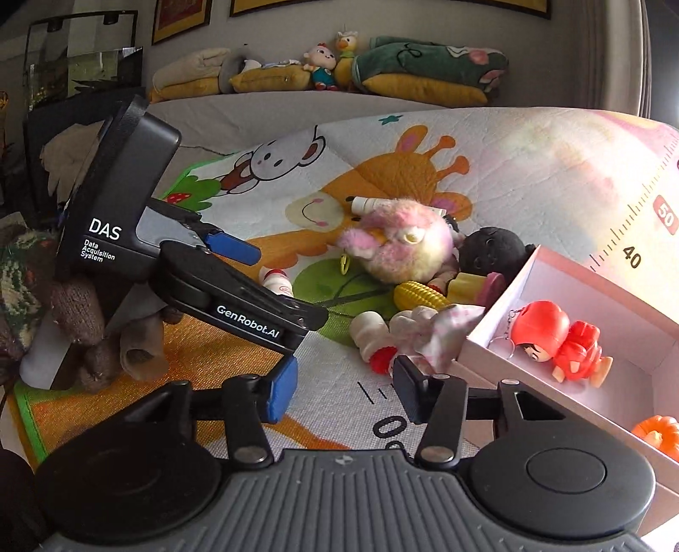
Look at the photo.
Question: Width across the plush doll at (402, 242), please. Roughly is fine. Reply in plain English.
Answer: Probably around 0.08 meters.

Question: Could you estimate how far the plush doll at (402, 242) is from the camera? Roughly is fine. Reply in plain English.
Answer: The plush doll at (402, 242) sits about 0.26 meters away.

